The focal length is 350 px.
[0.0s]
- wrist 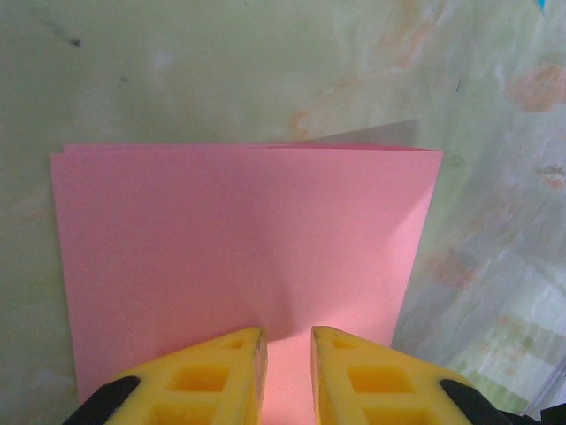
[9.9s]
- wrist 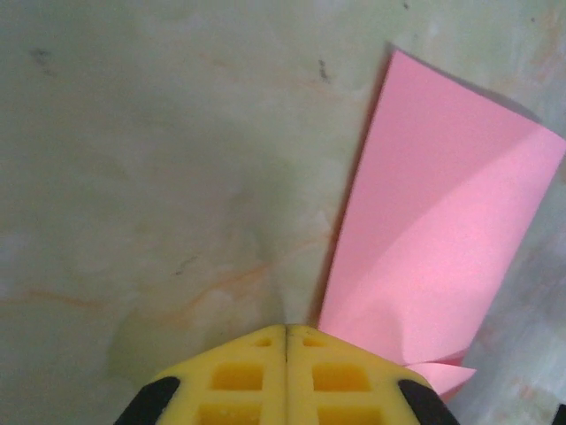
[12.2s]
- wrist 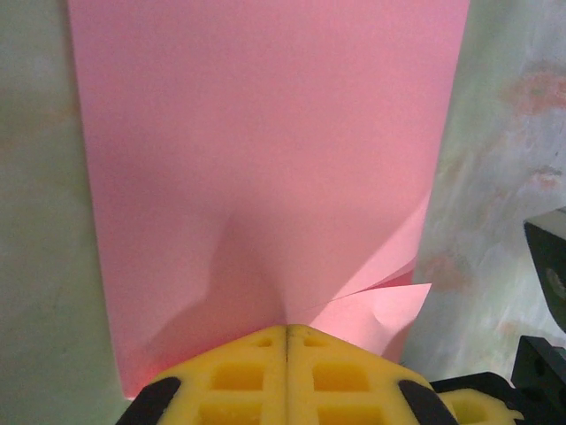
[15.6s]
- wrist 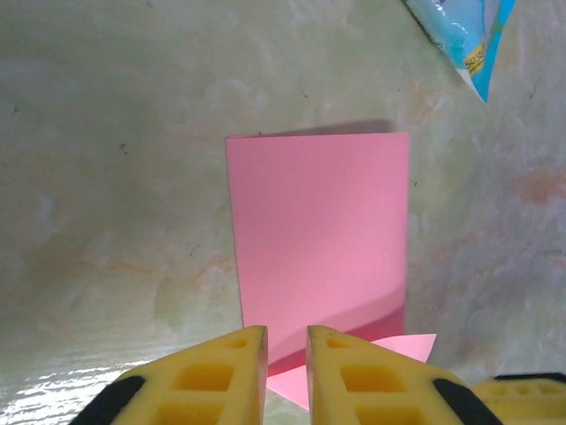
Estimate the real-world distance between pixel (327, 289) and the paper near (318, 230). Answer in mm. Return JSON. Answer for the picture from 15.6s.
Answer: {"estimate_mm": 30}
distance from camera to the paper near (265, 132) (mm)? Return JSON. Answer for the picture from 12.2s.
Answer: {"estimate_mm": 78}
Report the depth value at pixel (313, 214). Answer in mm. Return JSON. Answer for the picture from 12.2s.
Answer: {"estimate_mm": 93}
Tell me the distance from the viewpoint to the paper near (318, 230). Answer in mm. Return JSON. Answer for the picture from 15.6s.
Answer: {"estimate_mm": 163}
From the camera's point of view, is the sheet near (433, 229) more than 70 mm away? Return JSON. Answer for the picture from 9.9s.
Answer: {"estimate": true}
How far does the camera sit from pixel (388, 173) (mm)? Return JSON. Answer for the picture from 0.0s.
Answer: {"estimate_mm": 102}
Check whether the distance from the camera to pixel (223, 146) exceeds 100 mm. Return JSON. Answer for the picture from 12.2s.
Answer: {"estimate": false}
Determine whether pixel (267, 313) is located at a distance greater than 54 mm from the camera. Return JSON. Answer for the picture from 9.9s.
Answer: {"estimate": true}
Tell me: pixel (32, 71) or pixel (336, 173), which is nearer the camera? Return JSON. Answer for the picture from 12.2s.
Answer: {"estimate": "pixel (32, 71)"}
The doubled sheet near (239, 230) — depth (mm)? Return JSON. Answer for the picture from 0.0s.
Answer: {"estimate_mm": 76}
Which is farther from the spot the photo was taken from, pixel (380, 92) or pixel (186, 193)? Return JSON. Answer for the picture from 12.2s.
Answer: {"estimate": "pixel (380, 92)"}
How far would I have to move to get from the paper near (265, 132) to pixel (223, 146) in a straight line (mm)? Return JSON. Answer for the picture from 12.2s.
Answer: {"estimate_mm": 11}
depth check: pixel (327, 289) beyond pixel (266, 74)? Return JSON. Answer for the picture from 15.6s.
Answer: {"estimate": true}
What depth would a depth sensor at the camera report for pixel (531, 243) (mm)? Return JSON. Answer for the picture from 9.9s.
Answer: {"estimate_mm": 174}
